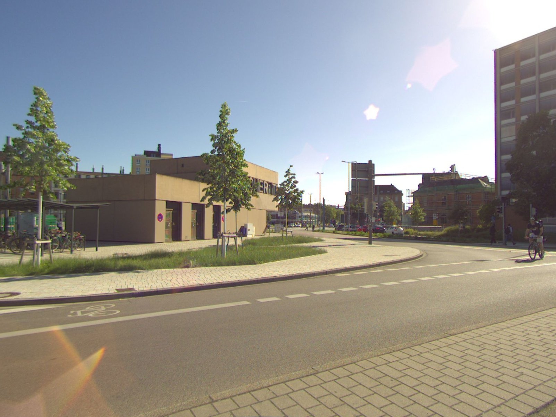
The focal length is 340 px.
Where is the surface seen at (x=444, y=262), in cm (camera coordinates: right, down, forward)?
(595, 187, 1251)

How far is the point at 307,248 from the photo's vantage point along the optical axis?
16.8 meters

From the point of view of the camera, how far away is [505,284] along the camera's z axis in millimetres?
8118

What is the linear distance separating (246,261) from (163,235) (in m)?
13.8

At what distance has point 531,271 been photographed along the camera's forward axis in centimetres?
992

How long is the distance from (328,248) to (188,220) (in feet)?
40.1

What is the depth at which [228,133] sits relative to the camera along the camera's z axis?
13641 millimetres

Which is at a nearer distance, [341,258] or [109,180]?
[341,258]

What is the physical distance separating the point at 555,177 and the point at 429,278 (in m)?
44.2

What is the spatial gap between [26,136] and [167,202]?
13.7 m

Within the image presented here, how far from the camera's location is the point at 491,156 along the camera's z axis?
75981mm

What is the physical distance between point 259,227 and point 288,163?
44.0 ft

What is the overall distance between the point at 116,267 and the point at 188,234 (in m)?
15.7

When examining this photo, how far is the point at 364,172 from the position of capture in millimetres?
26978

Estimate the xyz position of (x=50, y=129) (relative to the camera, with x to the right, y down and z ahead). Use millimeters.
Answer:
(-7989, -2683, 11701)

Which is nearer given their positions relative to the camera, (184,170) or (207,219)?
(207,219)

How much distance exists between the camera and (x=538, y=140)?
46.7 m

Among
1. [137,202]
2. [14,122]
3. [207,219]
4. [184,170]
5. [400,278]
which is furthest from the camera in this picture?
[184,170]

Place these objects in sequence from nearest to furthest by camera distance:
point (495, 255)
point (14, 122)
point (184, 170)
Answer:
1. point (14, 122)
2. point (495, 255)
3. point (184, 170)

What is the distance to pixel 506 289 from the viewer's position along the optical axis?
7484mm

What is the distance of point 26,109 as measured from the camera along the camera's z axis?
1094 cm

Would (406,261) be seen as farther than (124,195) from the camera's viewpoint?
No

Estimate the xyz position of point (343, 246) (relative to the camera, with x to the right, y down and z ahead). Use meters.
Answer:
(3.81, 2.14, 20.31)
